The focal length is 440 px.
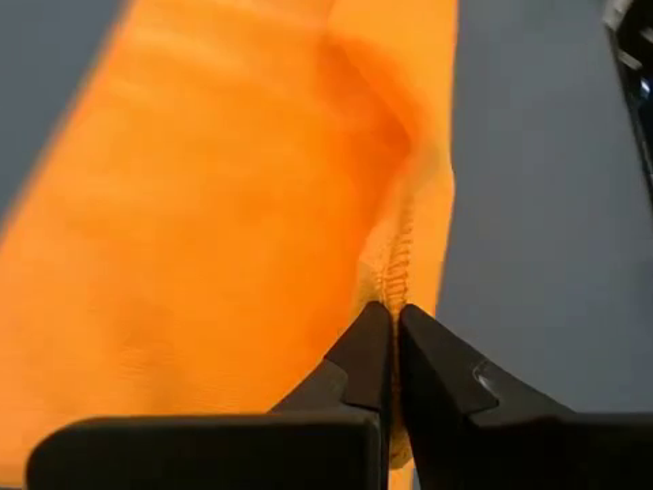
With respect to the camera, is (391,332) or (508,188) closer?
(391,332)

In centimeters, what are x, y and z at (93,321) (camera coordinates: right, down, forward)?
(-8.6, 2.8, 16.6)

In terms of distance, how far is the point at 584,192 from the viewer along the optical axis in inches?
14.46

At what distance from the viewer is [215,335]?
18.2 centimetres

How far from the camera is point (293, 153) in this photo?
0.232 m

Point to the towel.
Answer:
[214, 232]

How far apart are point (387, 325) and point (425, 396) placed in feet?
0.061

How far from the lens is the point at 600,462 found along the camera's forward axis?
34 mm

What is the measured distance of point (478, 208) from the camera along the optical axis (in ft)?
0.965

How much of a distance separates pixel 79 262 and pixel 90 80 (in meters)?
0.087

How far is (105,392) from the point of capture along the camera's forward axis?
0.520 feet

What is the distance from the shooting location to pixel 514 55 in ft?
1.333

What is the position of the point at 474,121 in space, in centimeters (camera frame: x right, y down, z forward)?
(11.3, -9.4, 33.2)

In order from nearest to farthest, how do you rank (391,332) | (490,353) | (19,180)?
(391,332), (19,180), (490,353)

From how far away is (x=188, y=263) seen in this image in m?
0.189

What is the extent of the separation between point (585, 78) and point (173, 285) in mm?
486

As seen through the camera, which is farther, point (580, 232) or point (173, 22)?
point (580, 232)

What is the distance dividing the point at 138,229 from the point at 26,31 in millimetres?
107
